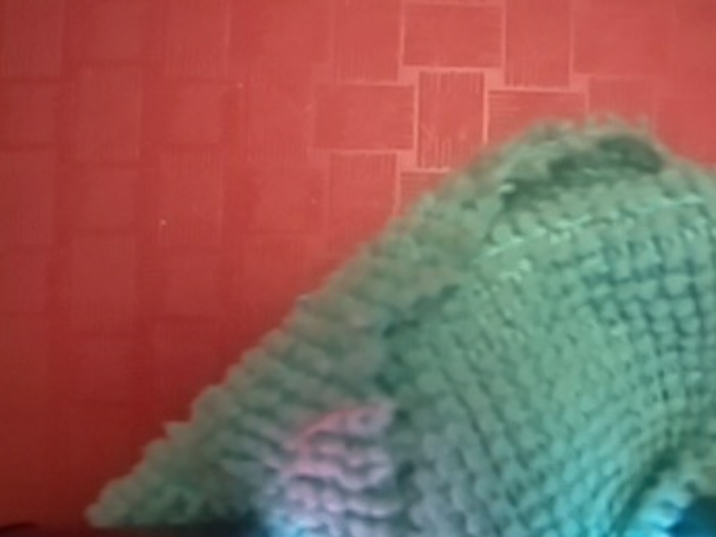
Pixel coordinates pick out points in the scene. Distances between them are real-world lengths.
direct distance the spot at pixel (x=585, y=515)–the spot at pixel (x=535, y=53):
4.6cm
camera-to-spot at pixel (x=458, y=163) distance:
7.0cm
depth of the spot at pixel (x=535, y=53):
7.0cm
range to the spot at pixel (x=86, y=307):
7.1cm
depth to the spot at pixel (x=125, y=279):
7.1cm
